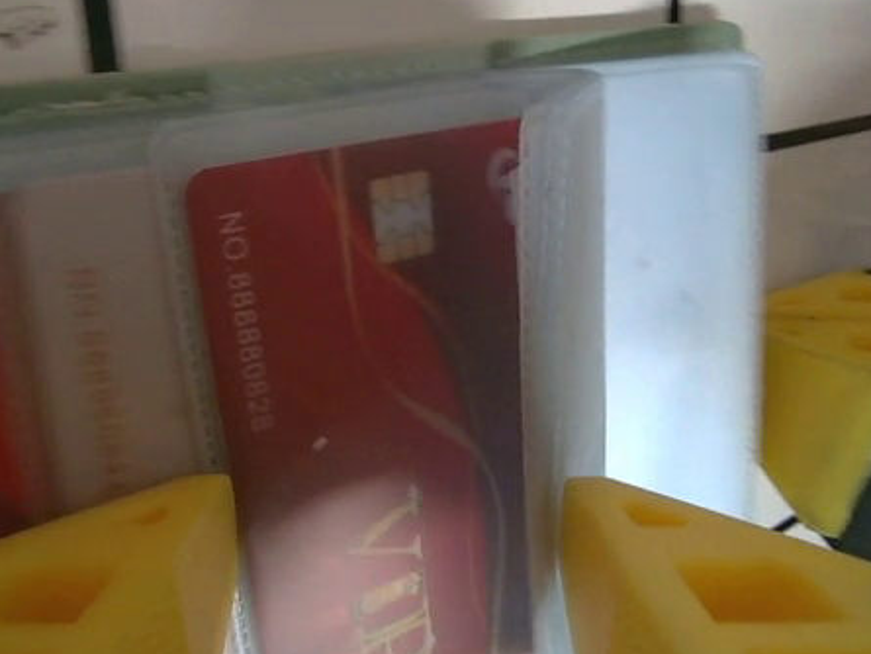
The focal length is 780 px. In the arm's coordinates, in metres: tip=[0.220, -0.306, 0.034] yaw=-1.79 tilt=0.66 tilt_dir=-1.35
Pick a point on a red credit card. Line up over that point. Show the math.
Red credit card: at (359, 265)
Going straight down, the gripper lands at: (374, 492)
Offset right in the picture ≈ -0.001 m
Offset up in the picture ≈ 0.029 m
Picture right, in the arm's axes = (cos(yaw), sin(yaw)) = (cos(-1.79), sin(-1.79)) = (-0.217, -0.976)
Picture up, in the arm's axes = (-sin(yaw), cos(yaw)) = (0.976, -0.217)
Move = offset right × picture right + offset up × picture up = -0.001 × (-0.217, -0.976) + 0.029 × (0.976, -0.217) = (0.029, -0.005) m
Target = tip + move = (0.220, -0.306) + (0.029, -0.005) = (0.249, -0.311) m
Length of the move = √(0.029² + (-0.005)²) = 0.029 m
Lined up already (within 0.02 m)? 0.029 ≥ 0.02, so no
